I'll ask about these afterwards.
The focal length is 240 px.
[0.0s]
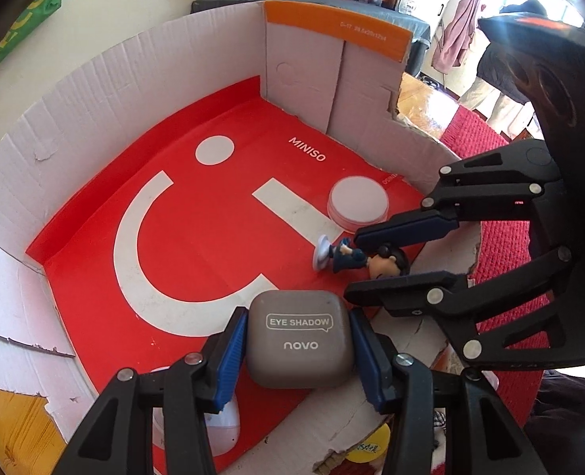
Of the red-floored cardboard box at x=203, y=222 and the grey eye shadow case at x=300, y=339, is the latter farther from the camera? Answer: No
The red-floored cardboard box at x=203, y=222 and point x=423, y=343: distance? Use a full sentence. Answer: Measured point to point, the red-floored cardboard box at x=203, y=222 and point x=423, y=343 are 14.2 centimetres apart.
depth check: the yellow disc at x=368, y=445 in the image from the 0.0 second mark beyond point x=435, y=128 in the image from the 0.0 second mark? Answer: No
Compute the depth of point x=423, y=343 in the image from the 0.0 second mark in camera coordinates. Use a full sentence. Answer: Seen from the camera, point x=423, y=343 in the image from the 0.0 second mark lies at a depth of 8.6 centimetres.
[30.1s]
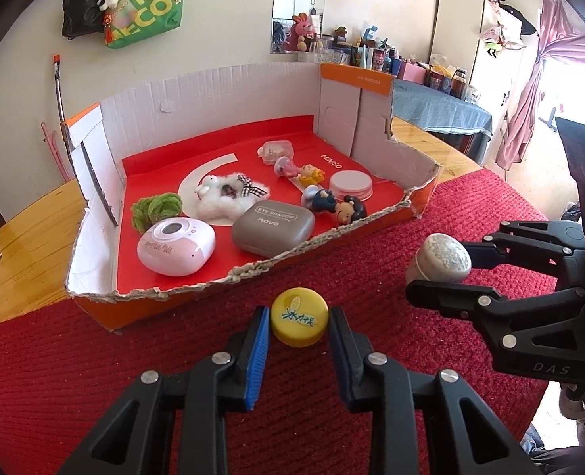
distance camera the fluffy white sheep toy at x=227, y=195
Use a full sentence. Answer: The fluffy white sheep toy at x=227, y=195 appears at a camera distance of 19.5 centimetres.
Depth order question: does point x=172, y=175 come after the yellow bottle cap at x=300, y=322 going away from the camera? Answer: Yes
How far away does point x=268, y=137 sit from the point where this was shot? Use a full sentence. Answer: The photo places point x=268, y=137 at a depth of 30.2 centimetres.
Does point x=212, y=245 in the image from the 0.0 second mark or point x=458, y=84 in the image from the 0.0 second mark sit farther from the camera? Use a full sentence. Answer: Ranking point x=212, y=245 in the image from the 0.0 second mark and point x=458, y=84 in the image from the 0.0 second mark by depth, the farther comes out as point x=458, y=84 in the image from the 0.0 second mark.
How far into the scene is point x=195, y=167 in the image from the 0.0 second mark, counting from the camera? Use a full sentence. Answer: Measured from the camera, point x=195, y=167 in the image from the 0.0 second mark is 17.3 centimetres away.
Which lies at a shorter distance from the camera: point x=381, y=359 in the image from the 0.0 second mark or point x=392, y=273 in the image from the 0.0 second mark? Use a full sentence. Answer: Of point x=381, y=359 in the image from the 0.0 second mark and point x=392, y=273 in the image from the 0.0 second mark, nearest the camera position is point x=381, y=359 in the image from the 0.0 second mark.
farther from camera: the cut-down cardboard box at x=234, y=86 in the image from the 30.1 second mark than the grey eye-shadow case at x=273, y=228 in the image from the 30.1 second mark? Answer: Yes
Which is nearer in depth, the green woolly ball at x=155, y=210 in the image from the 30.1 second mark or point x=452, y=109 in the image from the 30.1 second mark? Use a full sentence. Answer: Of the green woolly ball at x=155, y=210 in the image from the 30.1 second mark and point x=452, y=109 in the image from the 30.1 second mark, the one in front from the camera's view is the green woolly ball at x=155, y=210 in the image from the 30.1 second mark.
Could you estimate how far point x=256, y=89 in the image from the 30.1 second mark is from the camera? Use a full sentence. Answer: The z-distance from the camera to point x=256, y=89 in the image from the 30.1 second mark is 25.6 centimetres.
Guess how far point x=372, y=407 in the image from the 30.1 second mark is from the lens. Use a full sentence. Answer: Point x=372, y=407 in the image from the 30.1 second mark appears at a camera distance of 6.1 centimetres.
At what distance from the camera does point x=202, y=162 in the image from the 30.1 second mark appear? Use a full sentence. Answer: Looking through the camera, point x=202, y=162 in the image from the 30.1 second mark is about 26.3 centimetres away.
